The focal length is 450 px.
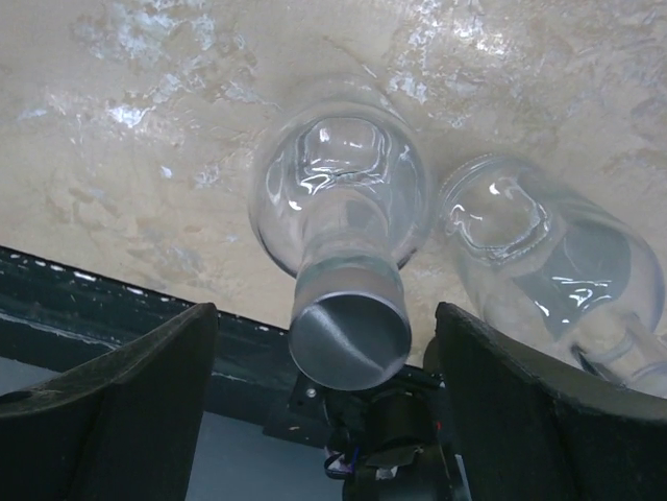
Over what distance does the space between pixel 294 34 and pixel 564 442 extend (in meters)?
0.300

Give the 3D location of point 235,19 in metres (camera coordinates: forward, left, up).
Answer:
(0.301, 0.066, 0.154)

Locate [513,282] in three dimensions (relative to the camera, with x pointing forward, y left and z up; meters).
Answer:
(0.244, -0.097, -0.017)

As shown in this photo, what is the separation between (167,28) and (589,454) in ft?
1.092

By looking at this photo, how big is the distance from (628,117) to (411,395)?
0.943ft

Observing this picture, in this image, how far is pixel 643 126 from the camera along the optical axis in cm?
33.4

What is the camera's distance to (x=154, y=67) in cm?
31.3

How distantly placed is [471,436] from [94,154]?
13.15 inches

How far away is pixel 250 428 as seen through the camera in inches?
17.72

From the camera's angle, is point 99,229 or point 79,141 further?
point 99,229

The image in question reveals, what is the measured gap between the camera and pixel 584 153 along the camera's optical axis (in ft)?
1.124

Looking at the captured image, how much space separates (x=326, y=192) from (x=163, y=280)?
0.265 m

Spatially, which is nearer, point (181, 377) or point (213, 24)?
point (181, 377)

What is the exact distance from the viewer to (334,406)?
42.3cm

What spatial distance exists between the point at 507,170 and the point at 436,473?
0.221m

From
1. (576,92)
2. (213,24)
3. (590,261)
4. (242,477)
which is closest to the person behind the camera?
(590,261)

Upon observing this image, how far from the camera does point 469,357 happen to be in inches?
4.46

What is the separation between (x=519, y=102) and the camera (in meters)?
0.326

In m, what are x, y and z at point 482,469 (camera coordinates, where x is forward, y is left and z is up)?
(0.106, -0.035, -0.052)

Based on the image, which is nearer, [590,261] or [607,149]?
[590,261]

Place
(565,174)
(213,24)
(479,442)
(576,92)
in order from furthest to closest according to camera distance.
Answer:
(565,174) > (576,92) > (213,24) > (479,442)

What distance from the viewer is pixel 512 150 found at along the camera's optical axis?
1.120 feet

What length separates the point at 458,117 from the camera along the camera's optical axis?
330 millimetres
